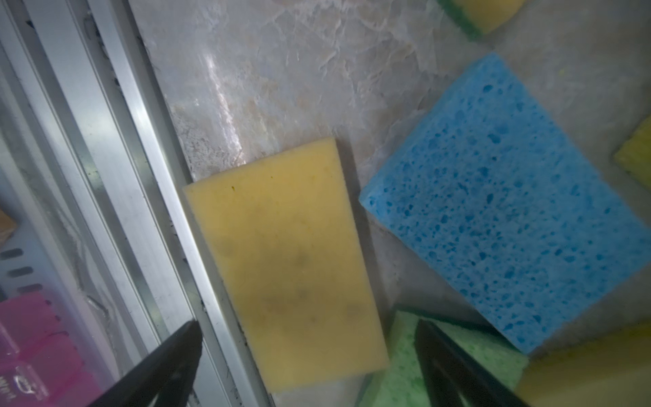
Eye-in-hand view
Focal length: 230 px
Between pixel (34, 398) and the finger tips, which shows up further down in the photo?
pixel (34, 398)
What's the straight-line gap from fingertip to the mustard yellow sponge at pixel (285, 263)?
about 3.3 cm
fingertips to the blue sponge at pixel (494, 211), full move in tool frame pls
8.7 cm to the right / 3.6 cm up / 3.4 cm forward
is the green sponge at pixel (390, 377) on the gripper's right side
yes
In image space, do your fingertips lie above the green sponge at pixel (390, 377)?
yes
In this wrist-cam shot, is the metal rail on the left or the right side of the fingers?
left
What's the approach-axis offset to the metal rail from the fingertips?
about 5.1 cm
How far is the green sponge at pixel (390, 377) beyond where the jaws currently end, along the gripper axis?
about 1.3 cm
